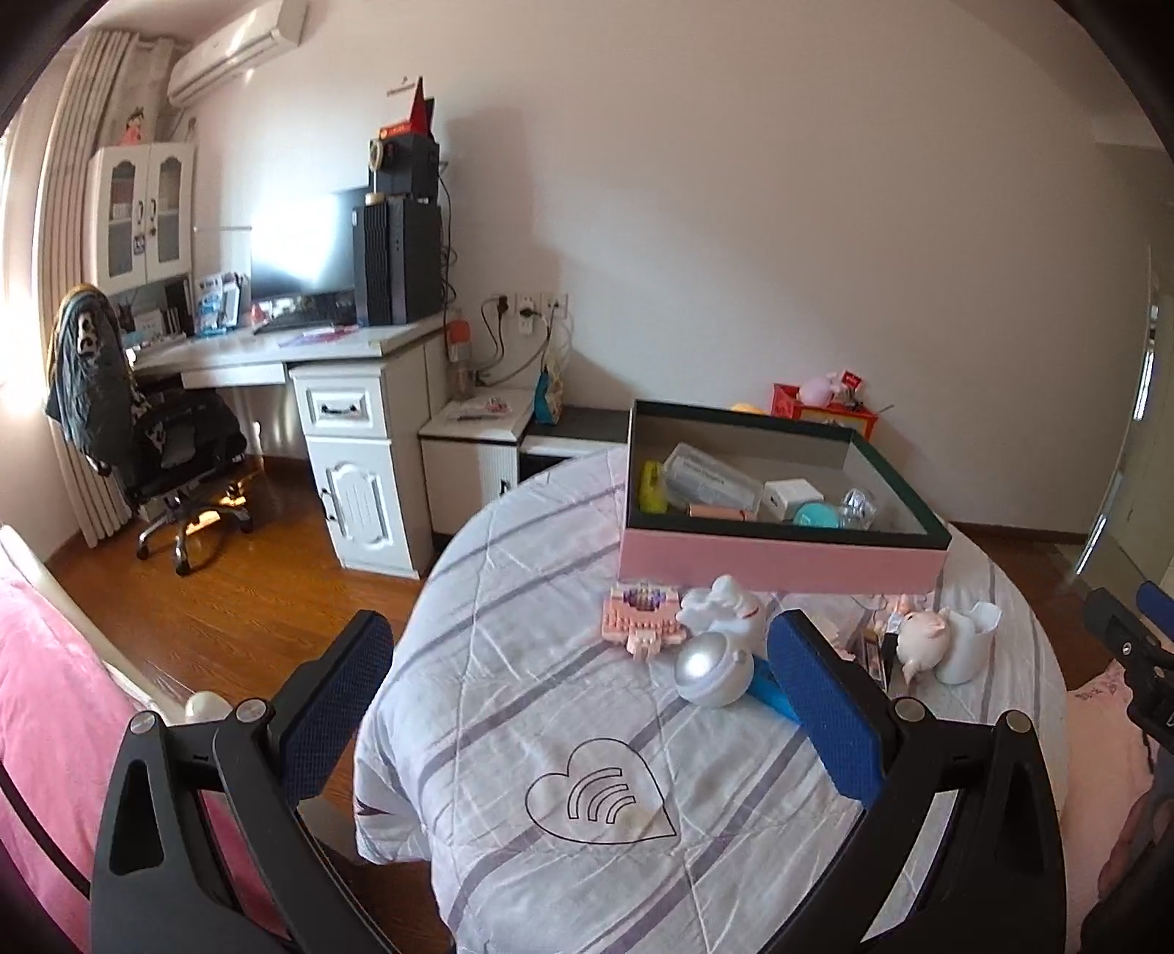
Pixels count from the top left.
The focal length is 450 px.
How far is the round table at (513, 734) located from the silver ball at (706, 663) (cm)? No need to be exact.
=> 11 cm.
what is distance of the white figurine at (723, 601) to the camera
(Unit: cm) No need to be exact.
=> 23 cm.
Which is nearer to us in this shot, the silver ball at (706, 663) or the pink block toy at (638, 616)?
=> The silver ball.
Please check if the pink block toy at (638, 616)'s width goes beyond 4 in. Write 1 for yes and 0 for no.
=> 0
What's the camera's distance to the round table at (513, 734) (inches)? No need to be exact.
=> 8 in.
